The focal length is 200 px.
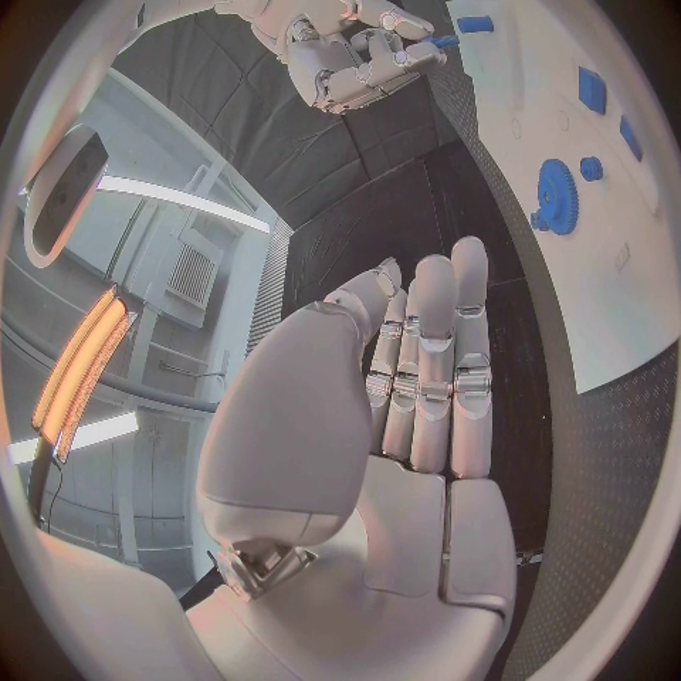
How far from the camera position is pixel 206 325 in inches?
71.46

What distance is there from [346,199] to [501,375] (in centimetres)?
126.1

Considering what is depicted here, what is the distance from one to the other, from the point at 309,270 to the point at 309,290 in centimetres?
13.1

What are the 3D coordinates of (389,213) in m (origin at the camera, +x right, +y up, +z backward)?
(0.269, 0.600, -1.006)

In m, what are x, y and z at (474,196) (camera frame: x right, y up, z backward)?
(0.698, 0.620, -0.771)

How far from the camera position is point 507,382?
0.620 metres

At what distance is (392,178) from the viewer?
3.489 feet

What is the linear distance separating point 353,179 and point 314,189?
0.293 metres

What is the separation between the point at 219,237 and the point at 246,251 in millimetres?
383

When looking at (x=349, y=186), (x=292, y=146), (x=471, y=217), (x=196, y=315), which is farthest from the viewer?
(x=196, y=315)

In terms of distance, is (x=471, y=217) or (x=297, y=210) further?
(x=297, y=210)

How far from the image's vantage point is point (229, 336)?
5.649ft

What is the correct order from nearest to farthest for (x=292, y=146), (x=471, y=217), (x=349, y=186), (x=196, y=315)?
(x=471, y=217)
(x=292, y=146)
(x=349, y=186)
(x=196, y=315)

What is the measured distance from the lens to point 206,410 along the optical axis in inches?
54.88

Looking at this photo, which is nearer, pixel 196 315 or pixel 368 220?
pixel 368 220

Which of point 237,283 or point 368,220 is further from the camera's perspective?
point 237,283

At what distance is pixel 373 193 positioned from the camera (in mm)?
1108

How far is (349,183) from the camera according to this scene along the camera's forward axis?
1190mm

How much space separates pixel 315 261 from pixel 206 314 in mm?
1471

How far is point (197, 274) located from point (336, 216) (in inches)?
57.03

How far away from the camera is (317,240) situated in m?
1.261

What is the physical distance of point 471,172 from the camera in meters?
0.793

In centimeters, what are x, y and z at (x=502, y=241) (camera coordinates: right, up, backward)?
(76.2, 38.3, -68.3)
